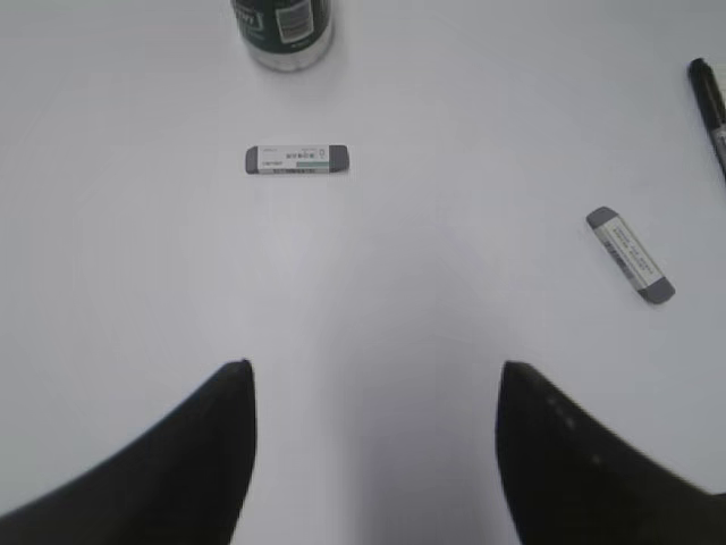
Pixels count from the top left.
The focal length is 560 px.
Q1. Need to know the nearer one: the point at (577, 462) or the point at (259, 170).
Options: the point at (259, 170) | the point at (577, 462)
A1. the point at (577, 462)

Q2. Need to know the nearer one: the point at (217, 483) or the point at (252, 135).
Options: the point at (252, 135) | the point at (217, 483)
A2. the point at (217, 483)

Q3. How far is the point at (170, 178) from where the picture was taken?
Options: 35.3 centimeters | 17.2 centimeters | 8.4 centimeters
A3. 35.3 centimeters

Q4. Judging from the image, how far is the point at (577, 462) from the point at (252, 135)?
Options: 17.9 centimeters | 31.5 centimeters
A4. 31.5 centimeters

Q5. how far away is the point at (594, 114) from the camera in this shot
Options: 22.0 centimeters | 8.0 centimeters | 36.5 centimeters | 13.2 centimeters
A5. 36.5 centimeters

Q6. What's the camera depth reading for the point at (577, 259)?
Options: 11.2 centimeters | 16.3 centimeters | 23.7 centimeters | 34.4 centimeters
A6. 34.4 centimeters

